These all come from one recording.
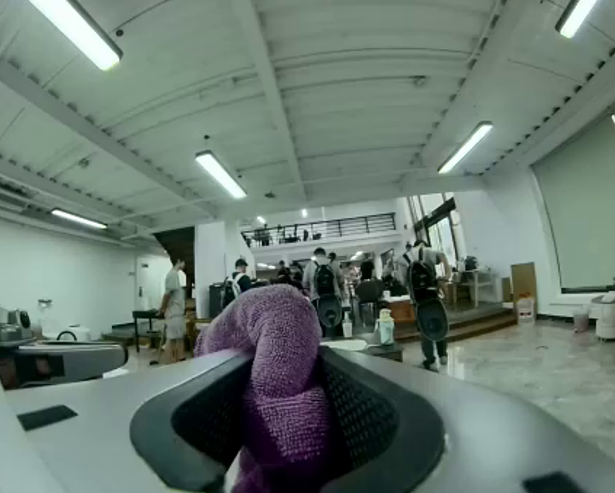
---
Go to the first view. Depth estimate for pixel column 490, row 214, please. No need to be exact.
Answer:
3.9 metres.
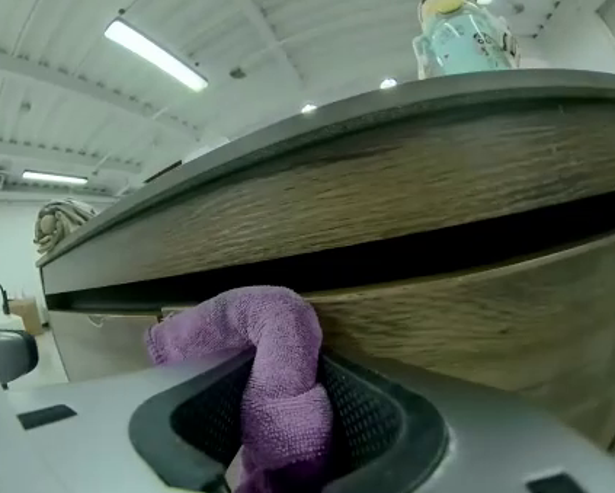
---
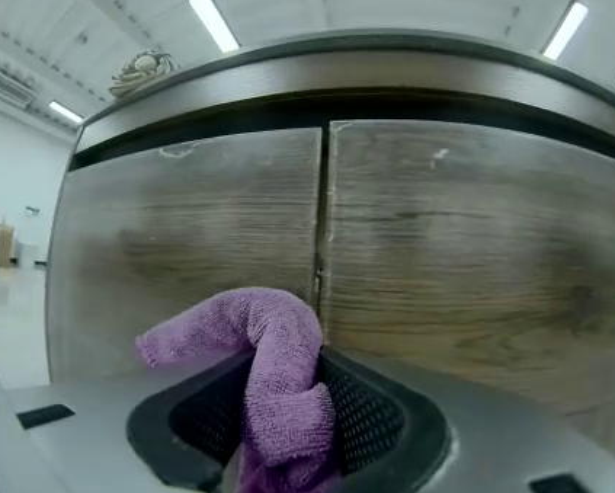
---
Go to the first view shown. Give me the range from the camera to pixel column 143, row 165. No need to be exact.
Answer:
2.3 metres.
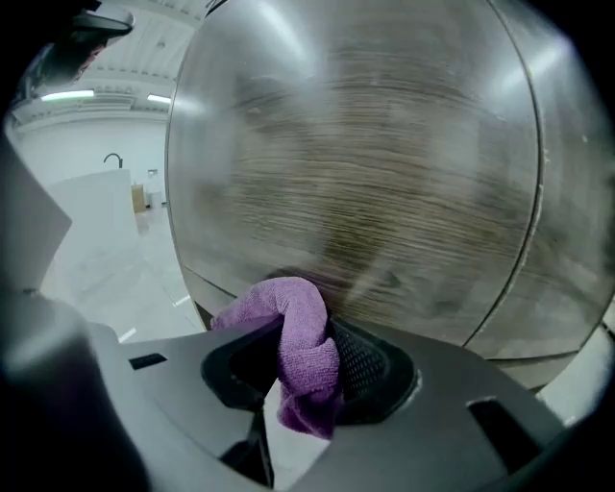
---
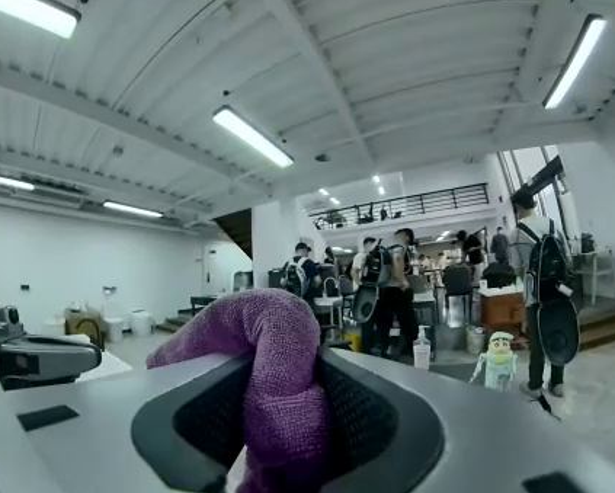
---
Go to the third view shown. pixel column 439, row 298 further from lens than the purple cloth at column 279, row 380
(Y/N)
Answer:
Y.
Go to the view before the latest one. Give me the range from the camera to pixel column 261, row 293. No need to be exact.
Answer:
0.1 metres.
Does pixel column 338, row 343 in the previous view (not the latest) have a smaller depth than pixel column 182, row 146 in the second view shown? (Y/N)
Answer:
Y.
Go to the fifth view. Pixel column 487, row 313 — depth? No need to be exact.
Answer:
2.2 metres.
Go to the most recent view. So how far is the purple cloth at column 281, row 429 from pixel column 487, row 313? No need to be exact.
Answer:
3.2 metres.
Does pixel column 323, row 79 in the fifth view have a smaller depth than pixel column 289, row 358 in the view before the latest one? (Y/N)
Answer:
N.
